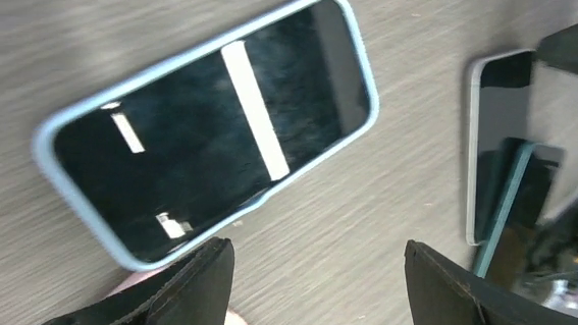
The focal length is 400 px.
Along where the gripper points, the separation between its tips and the light blue case located at (53, 170) is 0.8 in.
Distance from the claw tips to the black phone located at (502, 77) is estimated at 8.3 in.
Centering the tool tip on the teal phone located at (537, 162) calls for a sideways translation of 6.9 in right.
I need to move sideways to line up with the light blue case located at (53, 170), and the move is 3.8 in left.
